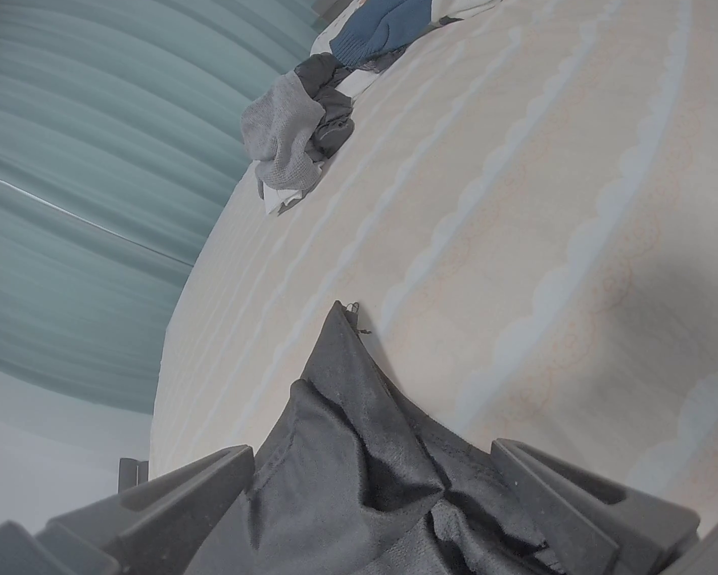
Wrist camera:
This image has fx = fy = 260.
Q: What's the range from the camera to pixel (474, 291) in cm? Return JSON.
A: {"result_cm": 12.8}
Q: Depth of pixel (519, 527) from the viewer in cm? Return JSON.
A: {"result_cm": 6.2}
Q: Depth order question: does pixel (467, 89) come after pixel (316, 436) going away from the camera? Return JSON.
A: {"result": true}
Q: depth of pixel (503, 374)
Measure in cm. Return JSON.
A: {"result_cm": 10.1}
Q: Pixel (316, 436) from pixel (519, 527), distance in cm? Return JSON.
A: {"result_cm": 12.1}
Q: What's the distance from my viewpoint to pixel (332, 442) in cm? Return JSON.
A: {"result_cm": 13.6}
